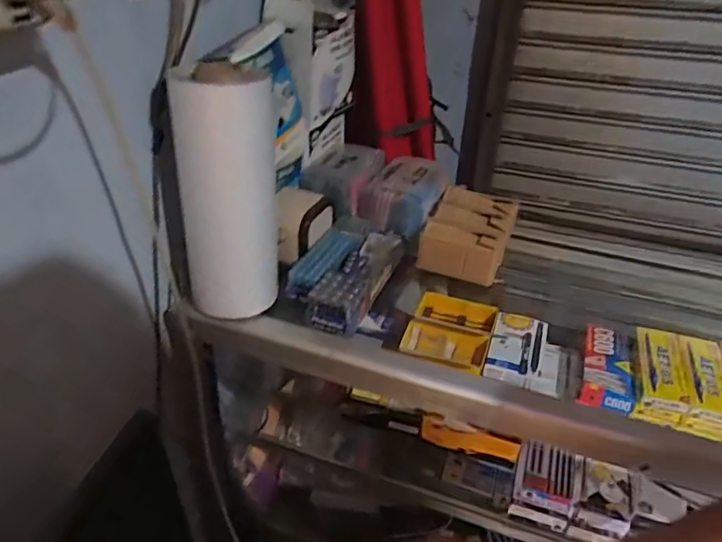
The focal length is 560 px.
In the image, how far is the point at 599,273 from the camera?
1.189 metres

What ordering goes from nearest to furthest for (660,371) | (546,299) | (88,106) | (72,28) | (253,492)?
1. (72,28)
2. (88,106)
3. (660,371)
4. (253,492)
5. (546,299)

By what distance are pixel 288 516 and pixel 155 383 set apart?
14.27 inches

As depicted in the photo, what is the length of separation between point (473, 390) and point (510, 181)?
0.688 m

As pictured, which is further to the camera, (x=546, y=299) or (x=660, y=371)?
(x=546, y=299)

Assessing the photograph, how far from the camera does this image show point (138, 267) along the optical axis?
0.616 metres

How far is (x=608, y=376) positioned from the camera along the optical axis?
0.786 metres

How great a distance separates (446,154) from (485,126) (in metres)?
0.097

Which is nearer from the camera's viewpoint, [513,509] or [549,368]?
[513,509]

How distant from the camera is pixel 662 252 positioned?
113.1cm

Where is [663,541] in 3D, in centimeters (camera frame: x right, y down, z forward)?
(20.8, 18.6, 38.3)

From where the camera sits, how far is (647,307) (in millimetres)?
1189

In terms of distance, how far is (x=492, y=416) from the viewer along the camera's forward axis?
0.559 meters

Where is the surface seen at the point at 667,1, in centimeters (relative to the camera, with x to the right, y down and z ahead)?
(11.3, -9.9, 20.5)

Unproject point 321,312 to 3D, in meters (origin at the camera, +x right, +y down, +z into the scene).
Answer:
(-0.043, 0.046, 0.605)

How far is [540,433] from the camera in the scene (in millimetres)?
550

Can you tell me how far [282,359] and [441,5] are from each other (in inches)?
25.74

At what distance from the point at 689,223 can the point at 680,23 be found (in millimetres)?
1003

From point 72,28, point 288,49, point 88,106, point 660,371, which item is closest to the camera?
point 72,28

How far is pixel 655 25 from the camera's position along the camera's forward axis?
0.228 meters

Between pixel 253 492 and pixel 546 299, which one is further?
pixel 546 299

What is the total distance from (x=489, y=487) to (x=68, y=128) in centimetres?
79.3

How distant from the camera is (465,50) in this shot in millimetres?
1032
